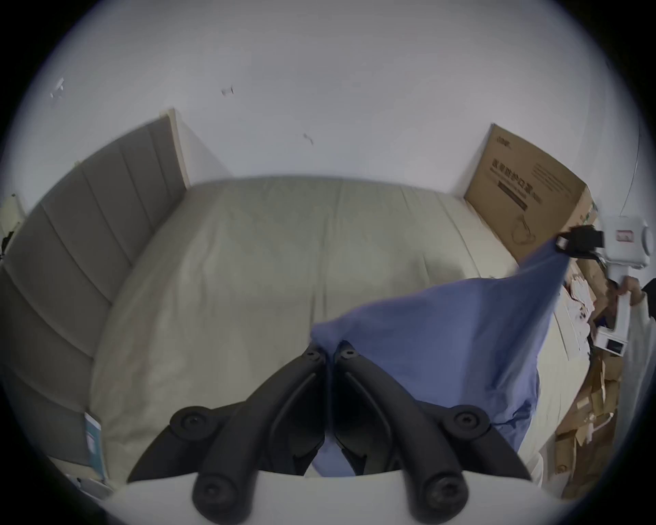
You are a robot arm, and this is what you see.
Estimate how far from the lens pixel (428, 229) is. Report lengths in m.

around 0.626m

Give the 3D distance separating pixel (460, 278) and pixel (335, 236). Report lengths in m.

around 0.389m

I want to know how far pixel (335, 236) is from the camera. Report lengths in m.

around 0.542m

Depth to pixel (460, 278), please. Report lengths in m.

around 0.483m

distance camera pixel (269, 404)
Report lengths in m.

around 0.053m

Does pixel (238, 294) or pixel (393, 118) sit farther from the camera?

pixel (393, 118)

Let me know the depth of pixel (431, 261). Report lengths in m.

around 0.516m

